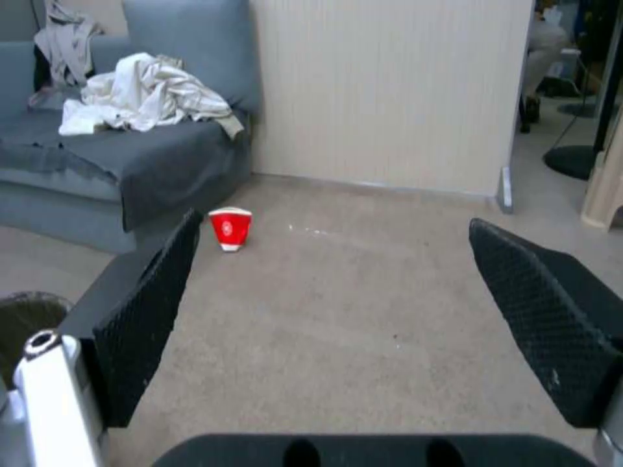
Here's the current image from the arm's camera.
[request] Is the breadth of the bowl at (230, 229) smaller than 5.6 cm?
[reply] nope
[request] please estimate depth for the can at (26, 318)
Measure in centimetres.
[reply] Depth: 49.1 cm.
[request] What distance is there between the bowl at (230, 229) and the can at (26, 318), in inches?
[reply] Roughly 25.4 in in a straight line.
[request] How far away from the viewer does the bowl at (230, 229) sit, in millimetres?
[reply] 1106 mm.
